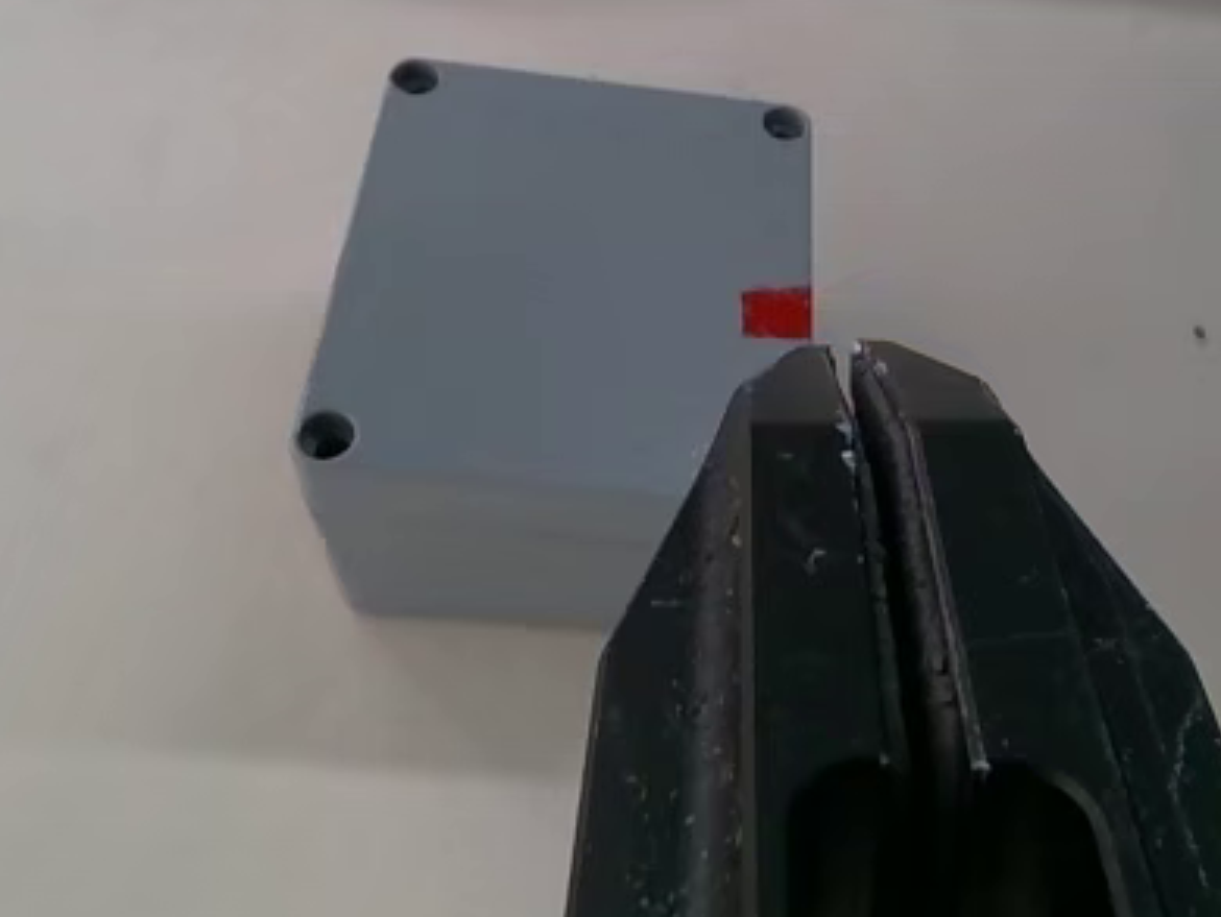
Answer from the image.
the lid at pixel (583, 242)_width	68 millimeters
